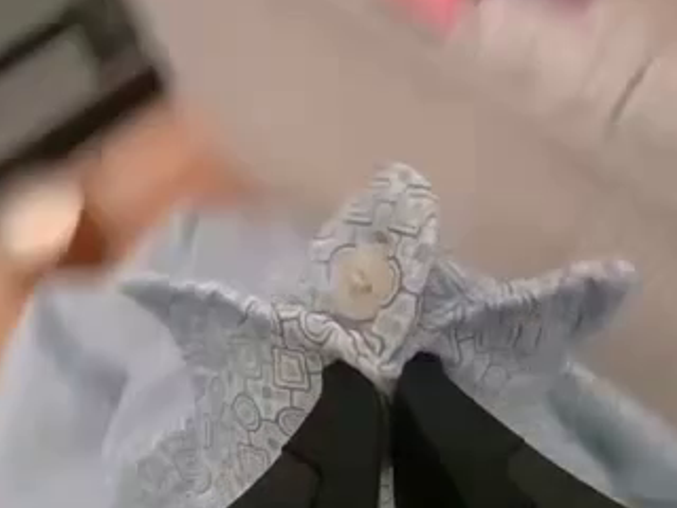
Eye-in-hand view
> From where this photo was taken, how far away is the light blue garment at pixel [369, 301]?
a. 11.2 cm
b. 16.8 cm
a. 11.2 cm
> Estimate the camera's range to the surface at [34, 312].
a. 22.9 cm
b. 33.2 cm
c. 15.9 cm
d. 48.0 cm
b. 33.2 cm
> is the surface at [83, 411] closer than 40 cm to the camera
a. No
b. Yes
b. Yes
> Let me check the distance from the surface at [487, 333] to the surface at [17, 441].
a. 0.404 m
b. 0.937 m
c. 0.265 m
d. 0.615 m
c. 0.265 m
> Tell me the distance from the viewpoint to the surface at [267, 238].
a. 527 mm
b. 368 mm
b. 368 mm
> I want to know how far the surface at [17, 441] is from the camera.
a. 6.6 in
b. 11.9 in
b. 11.9 in
